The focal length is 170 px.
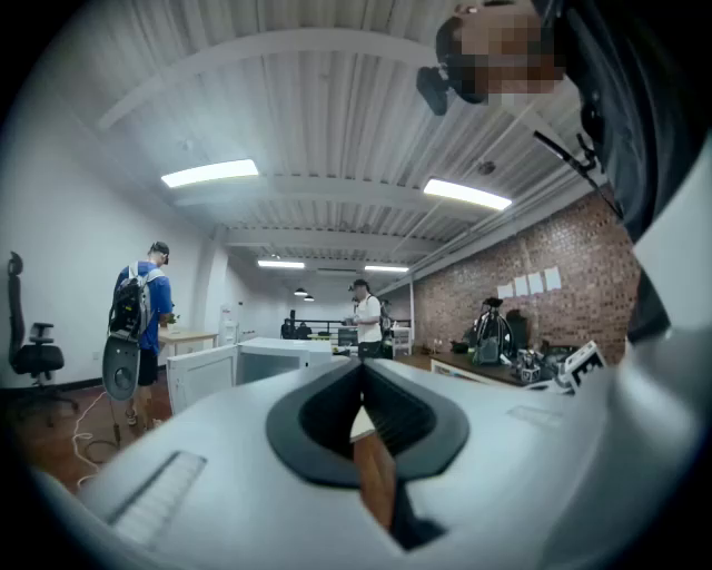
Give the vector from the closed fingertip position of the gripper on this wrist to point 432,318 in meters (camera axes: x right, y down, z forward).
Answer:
(2.078, 1.042, 4.069)

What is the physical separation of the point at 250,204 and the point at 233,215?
1.988ft

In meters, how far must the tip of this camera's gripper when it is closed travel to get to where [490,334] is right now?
1.29

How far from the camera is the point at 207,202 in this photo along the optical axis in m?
1.81

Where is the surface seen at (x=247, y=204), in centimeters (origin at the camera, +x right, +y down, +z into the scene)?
(-180.1, -124.8, 240.8)

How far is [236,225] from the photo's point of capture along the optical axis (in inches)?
118.66

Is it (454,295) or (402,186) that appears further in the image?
(454,295)

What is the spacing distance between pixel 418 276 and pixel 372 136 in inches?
164.40

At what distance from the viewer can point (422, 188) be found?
212.5 centimetres

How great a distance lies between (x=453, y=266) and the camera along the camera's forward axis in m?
3.52

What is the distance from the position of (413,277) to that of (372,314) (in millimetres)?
3624

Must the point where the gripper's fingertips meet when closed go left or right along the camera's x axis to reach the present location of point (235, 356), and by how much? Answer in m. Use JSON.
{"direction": "left", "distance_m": 0.494}

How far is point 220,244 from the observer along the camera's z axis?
2.96m

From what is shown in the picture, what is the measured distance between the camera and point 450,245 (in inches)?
120.15

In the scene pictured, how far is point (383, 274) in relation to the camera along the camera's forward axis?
5.34 meters

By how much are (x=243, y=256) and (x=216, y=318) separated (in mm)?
1825

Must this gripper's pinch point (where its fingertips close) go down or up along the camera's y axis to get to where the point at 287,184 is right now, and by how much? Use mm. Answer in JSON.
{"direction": "up", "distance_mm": 1251}

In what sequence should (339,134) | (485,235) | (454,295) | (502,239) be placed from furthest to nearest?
(454,295) → (485,235) → (502,239) → (339,134)

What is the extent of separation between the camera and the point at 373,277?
5405 millimetres

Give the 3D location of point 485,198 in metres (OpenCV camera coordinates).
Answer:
(1.381, -0.838, 1.395)

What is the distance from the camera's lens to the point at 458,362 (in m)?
1.06

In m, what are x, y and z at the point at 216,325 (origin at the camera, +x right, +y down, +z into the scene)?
(-2.896, 0.999, 2.856)

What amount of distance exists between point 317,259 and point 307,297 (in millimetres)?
1273

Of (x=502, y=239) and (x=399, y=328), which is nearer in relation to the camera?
(x=502, y=239)

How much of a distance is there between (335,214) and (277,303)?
384.5cm

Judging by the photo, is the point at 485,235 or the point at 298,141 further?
the point at 485,235

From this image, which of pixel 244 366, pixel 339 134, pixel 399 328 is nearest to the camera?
pixel 244 366
